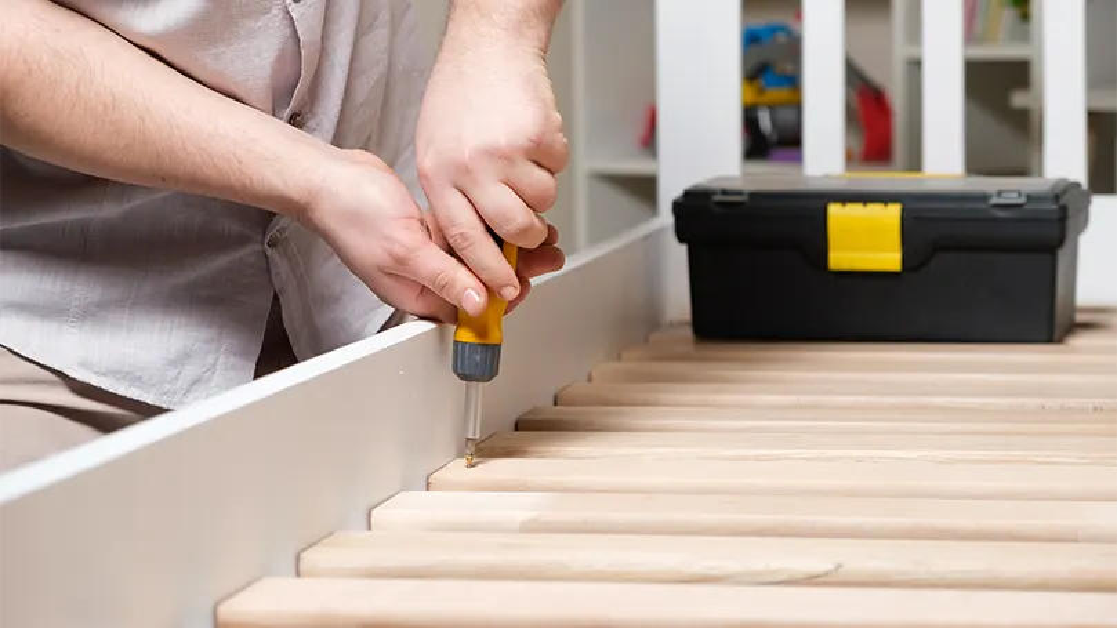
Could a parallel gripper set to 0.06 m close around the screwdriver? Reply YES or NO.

YES

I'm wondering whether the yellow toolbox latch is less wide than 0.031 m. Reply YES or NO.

NO

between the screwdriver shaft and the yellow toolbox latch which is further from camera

the yellow toolbox latch

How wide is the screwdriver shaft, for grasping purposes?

roughly 0.01 m

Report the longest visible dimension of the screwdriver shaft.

roughly 0.05 m

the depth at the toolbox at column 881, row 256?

roughly 1.90 m

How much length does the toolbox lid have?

roughly 0.34 m

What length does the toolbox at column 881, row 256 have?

roughly 0.32 m

